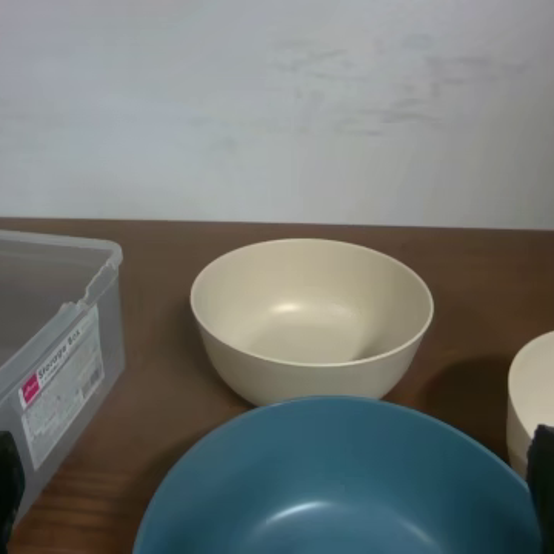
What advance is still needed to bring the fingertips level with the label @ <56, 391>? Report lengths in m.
~0.145 meters
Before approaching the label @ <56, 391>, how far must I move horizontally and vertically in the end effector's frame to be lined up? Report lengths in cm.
left 11.2 centimeters, down 9.7 centimeters
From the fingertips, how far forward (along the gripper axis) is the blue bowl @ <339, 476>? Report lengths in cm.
~12.4 centimeters
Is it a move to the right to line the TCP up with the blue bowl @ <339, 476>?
yes
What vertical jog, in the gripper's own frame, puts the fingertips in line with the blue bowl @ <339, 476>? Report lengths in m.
down 0.135 meters
